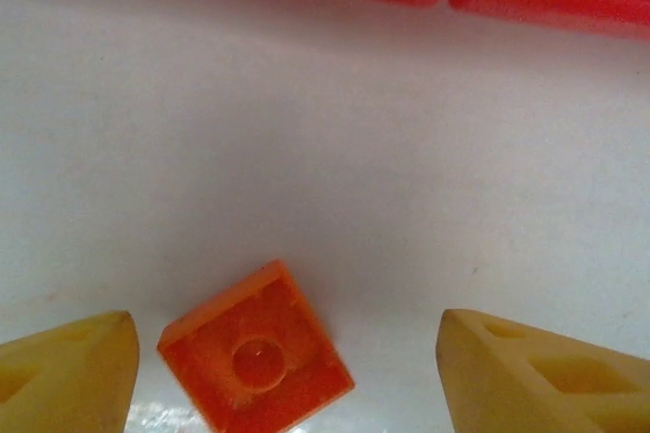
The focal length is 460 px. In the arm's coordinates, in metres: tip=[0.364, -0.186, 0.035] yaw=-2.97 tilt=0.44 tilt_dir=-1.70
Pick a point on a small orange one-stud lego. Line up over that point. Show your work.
Small orange one-stud lego: pixel (255, 362)
Where the gripper would land: (282, 321)
Gap right in the image ≈ -0.006 m
Gap up in the image ≈ -0.009 m
Image right, in the arm's axes = (cos(yaw), sin(yaw)) = (cos(-2.97), sin(-2.97)) = (-0.985, -0.171)
Image up, in the arm's axes = (-sin(yaw), cos(yaw)) = (0.171, -0.985)
Move = gap right * image right + gap up * image up = -0.006 * (-0.985, -0.171) + (-0.009) * (0.171, -0.985) = (0.004, 0.010) m
Goal = tip + move = (0.364, -0.186) + (0.004, 0.010) = (0.368, -0.176) m
Length of the move = sqrt(0.004^2 + 0.010^2) = 0.011 m
Already lined up (within 0.02 m)? 0.011 < 0.02, so yes
